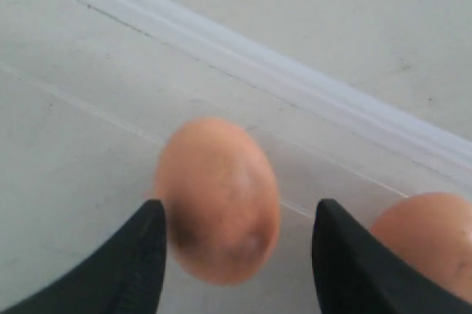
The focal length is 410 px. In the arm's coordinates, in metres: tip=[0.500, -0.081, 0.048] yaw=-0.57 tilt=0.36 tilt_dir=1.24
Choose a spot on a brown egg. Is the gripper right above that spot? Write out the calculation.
Brown egg: at (439, 233)
Where the gripper would land: (243, 222)
Error right in the image ≈ 0.061 m
Error up in the image ≈ -0.002 m
Image right, in the arm's axes = (cos(yaw), sin(yaw)) = (cos(-0.57), sin(-0.57)) = (0.842, -0.540)
Image up, in the arm's axes = (-sin(yaw), cos(yaw)) = (0.540, 0.842)
Move = error right × image right + error up × image up = 0.061 × (0.842, -0.540) + (-0.002) × (0.540, 0.842) = (0.050, -0.035) m
Goal = tip + move = (0.500, -0.081) + (0.050, -0.035) = (0.550, -0.116) m
Length of the move = √(0.050² + (-0.035)²) = 0.061 m
Lined up (within 0.02 m)? 0.061 ≥ 0.02, so no
